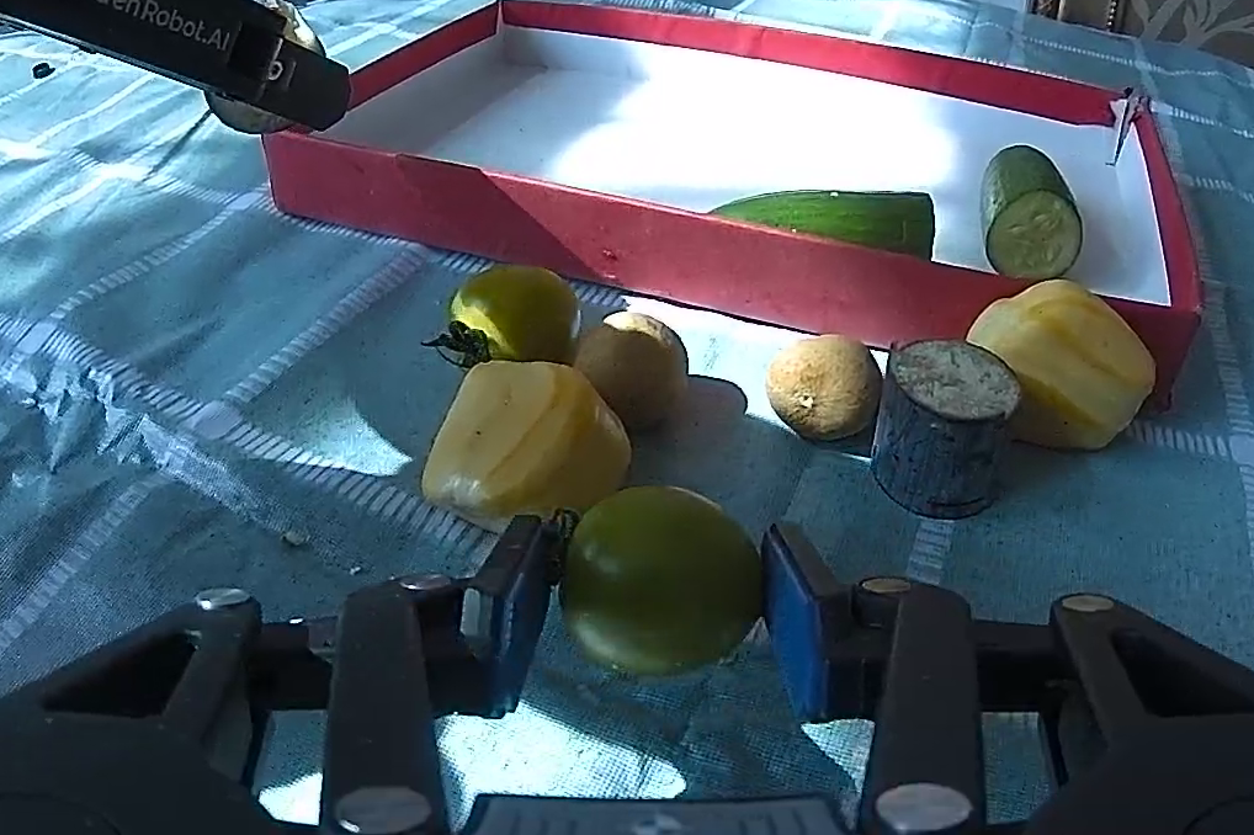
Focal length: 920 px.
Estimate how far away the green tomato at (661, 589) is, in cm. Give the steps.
Real size ≈ 2.8 cm
Edges: (661, 485), (661, 676)
Size in pixels = 676 − 485 = 191 px
Distance from the camera = focal length × real size ÷ size in pixels = 920 × 2.8 ÷ 191 = 13.5 cm
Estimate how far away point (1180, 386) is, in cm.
25.6
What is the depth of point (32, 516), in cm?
19.2
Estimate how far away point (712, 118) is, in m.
0.396
